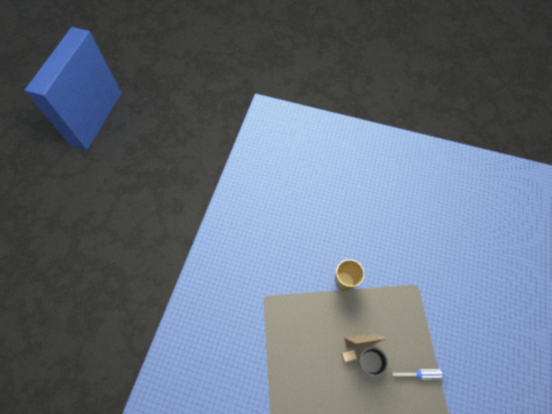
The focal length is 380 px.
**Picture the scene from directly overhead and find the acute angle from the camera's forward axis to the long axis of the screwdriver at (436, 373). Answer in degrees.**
89°

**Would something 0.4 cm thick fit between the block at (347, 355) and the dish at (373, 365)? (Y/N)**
Y

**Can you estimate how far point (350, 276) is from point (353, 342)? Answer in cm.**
17.5 cm

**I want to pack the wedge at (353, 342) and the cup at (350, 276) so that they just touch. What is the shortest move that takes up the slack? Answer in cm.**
10.0 cm

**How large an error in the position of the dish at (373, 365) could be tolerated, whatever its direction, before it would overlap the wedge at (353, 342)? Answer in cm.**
0.6 cm

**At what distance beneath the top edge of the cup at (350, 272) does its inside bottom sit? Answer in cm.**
7.9 cm

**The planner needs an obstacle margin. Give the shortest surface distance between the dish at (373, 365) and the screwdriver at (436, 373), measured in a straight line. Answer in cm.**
1.8 cm

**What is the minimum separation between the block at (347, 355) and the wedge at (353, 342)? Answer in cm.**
0.7 cm

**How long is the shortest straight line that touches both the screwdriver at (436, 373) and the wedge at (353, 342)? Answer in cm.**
6.5 cm

